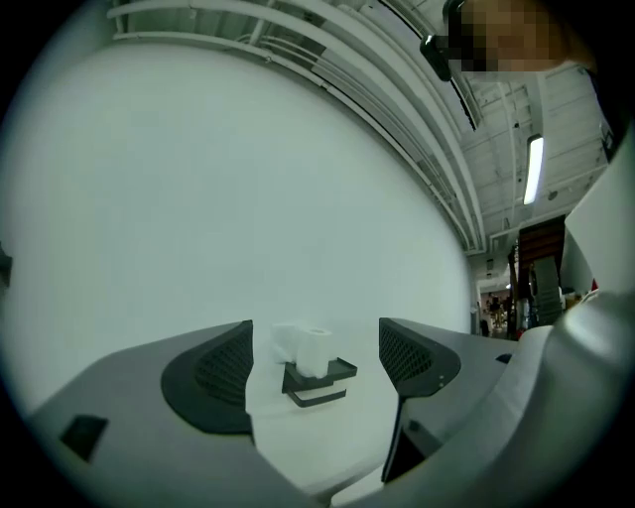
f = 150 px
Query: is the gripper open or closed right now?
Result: The gripper is open.
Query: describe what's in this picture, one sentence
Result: A fisheye wrist view shows two gripper fingers with dark textured pads on either side of a small white fixture with a black bracket against a plain pale surface, with an industrial ceiling and a cluttered room off to the right.
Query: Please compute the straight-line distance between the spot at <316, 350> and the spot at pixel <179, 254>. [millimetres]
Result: 380 millimeters
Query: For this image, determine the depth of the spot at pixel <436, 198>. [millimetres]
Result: 1688 millimeters
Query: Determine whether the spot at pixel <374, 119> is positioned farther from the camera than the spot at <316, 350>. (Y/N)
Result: Y
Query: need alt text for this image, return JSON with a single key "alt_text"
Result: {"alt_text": "Fisheye view from a robot gripper facing a small white and black fixture on a plain pale surface, with white ceiling pipes and a lit ceiling lamp above."}
